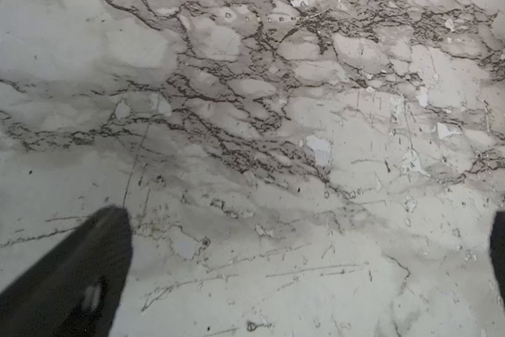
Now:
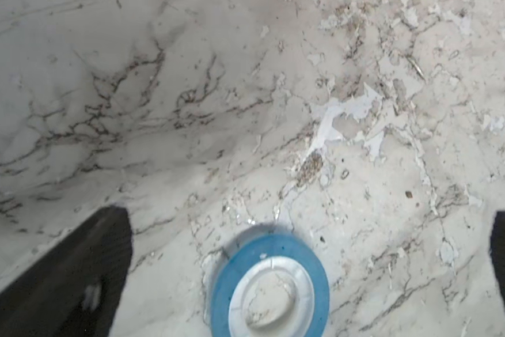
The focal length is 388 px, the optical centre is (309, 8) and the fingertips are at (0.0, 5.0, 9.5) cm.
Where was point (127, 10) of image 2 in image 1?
[376, 284]
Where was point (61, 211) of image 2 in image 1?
out of view
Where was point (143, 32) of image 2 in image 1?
[386, 312]
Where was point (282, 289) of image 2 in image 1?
out of view
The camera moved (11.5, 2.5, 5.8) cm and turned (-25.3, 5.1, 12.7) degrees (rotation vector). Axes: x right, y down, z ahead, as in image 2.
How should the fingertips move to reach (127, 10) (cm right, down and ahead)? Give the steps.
In image 1: (376, 284)
Lens distortion: small
Without the rotation = (376, 284) rotated by (25.3, -5.1, -12.7) degrees = (364, 63)
Parallax in x = 364 - 127 = 237 px
Pixels from centre = 364 - 309 = 55 px
Depth = (focal length * move right - pixels from centre * move ahead) / parallax = (388 * 11.5 - 55 * 5.8) / 237 = (4462 - 319) / 237 = 4143 / 237 = 17.5 cm
Right of the camera = (x - centre x) * depth / focal length = (127 - 309) * 17.5 / 388 = -8.2 cm
Down from the camera = (y - centre y) * depth / focal length = (10 - 8) * 17.5 / 388 = 0.1 cm
Offset = (right, down, depth) - fingertips = (-8.2, 0.1, 17.5) - (0.0, 5.0, 9.5) = (-8.2, -4.9, 8.0) cm
If I closed now, would that point be between the fingertips? no
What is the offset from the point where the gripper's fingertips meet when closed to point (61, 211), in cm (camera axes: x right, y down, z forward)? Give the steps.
In image 1: out of view, so can't triangulate
Estimated depth ≈ 15.9 cm
Right of the camera ≈ -10.2 cm
Down from the camera ≈ 7.8 cm
Offset = (right, down, depth) - fingertips = (-10.2, 7.8, 15.9) - (0.0, 5.0, 9.5) = (-10.2, 2.8, 6.4) cm
If I closed now, would that point be between the fingertips? no
